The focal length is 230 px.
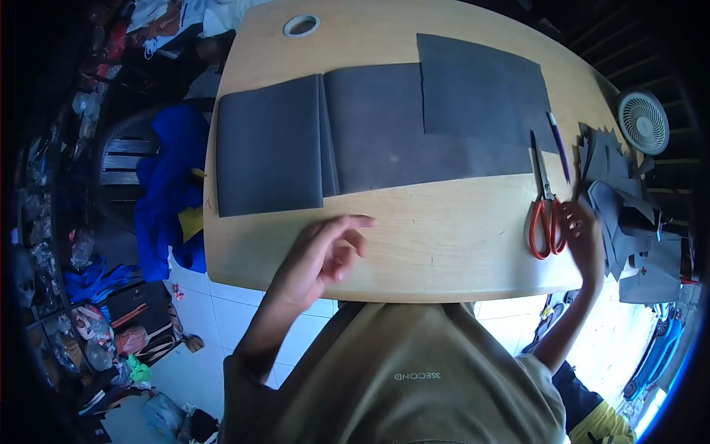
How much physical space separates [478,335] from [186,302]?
170.7 cm

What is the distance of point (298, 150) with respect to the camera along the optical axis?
29.1cm

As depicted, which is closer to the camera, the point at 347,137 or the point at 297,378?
the point at 297,378

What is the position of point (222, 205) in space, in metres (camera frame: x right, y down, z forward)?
(-0.208, -0.034, 0.297)

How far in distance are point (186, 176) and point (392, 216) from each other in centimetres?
75.7

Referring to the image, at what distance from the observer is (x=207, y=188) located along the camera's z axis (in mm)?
318

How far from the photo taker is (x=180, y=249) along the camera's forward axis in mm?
604

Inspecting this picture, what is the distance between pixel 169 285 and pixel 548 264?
1994mm

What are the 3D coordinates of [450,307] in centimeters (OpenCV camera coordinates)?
(14.8, 13.1, 33.6)

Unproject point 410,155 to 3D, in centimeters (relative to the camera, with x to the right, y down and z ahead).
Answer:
(6.9, -9.9, 29.5)

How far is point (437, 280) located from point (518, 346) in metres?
1.44

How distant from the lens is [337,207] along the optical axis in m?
0.31

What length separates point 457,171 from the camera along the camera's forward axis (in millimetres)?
296

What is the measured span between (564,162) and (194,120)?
3.530ft

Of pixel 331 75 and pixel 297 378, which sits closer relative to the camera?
pixel 297 378

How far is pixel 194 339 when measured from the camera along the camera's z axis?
1137mm

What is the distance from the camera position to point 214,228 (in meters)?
0.32

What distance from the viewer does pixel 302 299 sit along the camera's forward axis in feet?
0.78

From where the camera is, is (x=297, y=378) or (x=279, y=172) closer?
(x=297, y=378)

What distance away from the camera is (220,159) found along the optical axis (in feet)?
0.95

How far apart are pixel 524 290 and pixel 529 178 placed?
19.0cm
